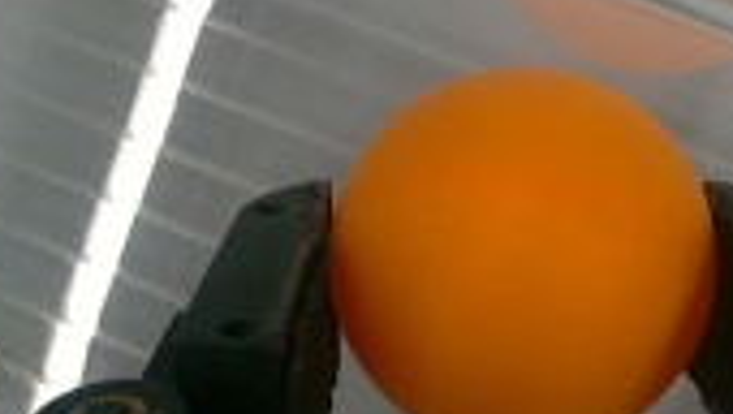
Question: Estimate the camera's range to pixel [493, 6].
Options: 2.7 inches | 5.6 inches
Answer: 5.6 inches

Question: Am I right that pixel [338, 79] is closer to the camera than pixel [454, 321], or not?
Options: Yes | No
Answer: No

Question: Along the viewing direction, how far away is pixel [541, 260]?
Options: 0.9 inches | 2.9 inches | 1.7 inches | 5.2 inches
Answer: 2.9 inches

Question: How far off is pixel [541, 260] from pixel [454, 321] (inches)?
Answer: 0.3 inches

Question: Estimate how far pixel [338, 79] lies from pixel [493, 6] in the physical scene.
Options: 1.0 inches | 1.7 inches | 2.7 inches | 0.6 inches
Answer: 1.0 inches

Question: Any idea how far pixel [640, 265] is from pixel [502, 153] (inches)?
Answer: 0.6 inches

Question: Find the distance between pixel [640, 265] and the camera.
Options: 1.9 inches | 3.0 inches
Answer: 3.0 inches

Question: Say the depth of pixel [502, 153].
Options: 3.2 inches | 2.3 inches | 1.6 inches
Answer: 3.2 inches

